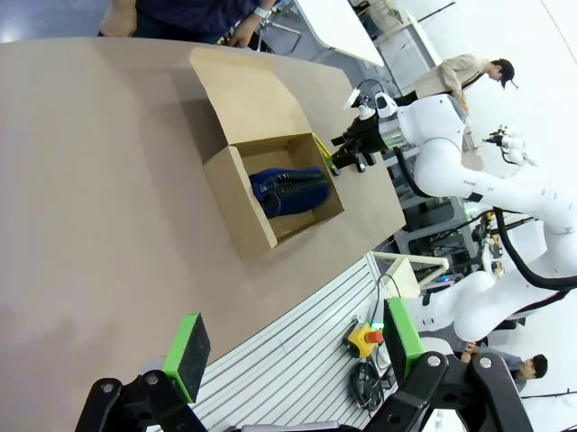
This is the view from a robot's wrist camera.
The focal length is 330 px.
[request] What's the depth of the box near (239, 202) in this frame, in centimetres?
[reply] ~52.7 cm.
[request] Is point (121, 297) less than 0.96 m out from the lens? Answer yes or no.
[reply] Yes.
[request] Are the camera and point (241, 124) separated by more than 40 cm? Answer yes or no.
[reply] Yes.
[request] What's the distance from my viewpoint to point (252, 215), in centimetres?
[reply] ~51.6 cm.
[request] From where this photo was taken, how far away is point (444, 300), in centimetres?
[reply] ~86.6 cm.
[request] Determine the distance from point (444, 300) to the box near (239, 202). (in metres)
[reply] ~0.687 m.
